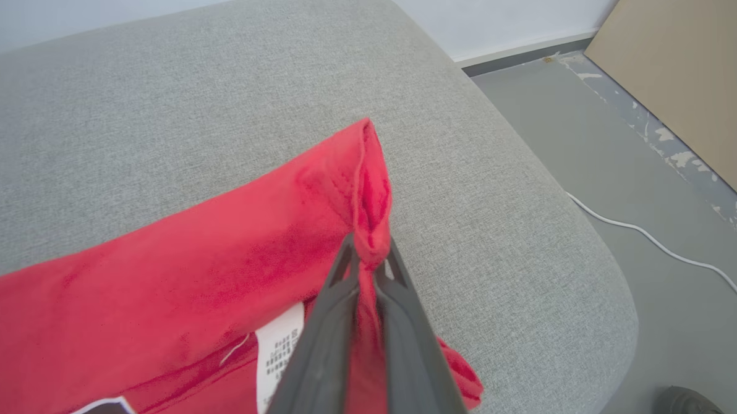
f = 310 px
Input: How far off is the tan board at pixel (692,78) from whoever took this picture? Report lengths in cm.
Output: 72.6cm.
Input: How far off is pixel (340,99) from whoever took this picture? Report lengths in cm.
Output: 25.9cm.
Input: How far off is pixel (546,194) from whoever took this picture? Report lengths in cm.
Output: 23.6cm.
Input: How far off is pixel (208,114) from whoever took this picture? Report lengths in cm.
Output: 23.6cm.
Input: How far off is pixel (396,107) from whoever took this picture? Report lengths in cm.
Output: 26.2cm.
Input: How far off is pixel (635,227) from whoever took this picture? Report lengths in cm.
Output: 62.0cm.
